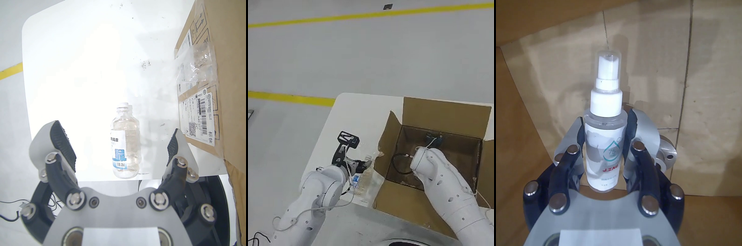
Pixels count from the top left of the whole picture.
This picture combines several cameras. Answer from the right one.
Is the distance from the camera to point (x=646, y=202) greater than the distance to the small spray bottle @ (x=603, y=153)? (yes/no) no
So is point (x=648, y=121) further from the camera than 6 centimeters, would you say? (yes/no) yes
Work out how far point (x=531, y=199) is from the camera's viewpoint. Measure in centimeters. 6 centimeters
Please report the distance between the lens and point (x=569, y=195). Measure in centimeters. 6 centimeters
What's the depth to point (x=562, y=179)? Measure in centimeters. 6 centimeters
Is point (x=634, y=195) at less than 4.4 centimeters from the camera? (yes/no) no
